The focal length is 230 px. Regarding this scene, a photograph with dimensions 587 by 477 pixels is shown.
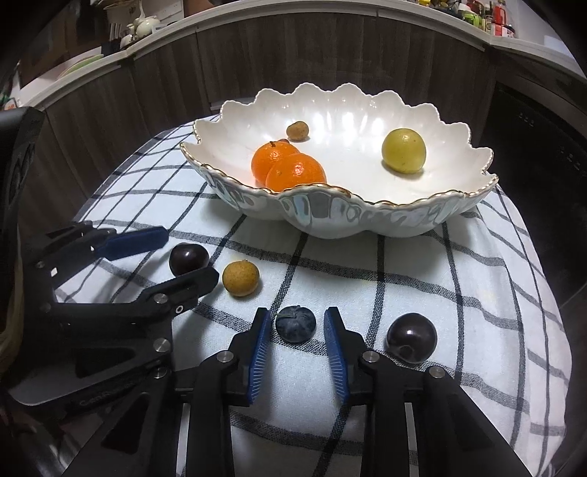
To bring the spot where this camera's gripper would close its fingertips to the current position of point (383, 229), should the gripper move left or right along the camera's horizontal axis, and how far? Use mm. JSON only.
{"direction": "right", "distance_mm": 48}

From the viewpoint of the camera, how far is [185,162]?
0.850 feet

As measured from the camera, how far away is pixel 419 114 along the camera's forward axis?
216 mm

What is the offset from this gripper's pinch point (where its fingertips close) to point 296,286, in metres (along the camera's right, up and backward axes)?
(-0.001, 0.015, -0.014)

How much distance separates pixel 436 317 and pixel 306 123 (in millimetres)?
253

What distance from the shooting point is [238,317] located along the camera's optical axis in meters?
0.13

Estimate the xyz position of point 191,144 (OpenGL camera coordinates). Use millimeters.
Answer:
(-85, 88, -155)

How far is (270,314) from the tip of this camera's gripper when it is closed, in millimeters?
17

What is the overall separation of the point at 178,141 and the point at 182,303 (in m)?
0.33

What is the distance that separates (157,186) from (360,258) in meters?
0.24

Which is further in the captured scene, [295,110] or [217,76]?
[217,76]

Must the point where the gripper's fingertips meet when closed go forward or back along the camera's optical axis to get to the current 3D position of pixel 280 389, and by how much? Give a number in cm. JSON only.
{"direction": "back", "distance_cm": 2.7}

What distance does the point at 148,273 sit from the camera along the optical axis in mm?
153

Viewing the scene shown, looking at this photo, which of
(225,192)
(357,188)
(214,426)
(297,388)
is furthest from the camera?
(357,188)

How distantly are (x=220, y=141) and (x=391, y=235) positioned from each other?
0.616 feet

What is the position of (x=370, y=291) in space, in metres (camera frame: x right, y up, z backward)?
(0.047, -0.024, -0.137)

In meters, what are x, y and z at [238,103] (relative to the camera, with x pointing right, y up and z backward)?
(-0.071, 0.182, -0.227)

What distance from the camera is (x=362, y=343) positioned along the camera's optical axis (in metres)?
0.09

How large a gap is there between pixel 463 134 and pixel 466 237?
0.12 meters

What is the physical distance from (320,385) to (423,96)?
0.80 metres

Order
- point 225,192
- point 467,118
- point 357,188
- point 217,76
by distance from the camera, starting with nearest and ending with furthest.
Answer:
point 225,192 < point 357,188 < point 467,118 < point 217,76

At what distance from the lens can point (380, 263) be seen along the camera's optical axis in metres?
0.15

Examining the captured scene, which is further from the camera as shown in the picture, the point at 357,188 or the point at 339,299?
the point at 357,188

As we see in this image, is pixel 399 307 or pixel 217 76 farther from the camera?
pixel 217 76

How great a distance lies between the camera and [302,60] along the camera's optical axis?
0.51 meters

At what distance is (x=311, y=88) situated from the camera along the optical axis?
26.1 cm

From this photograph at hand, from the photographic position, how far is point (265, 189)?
111 millimetres
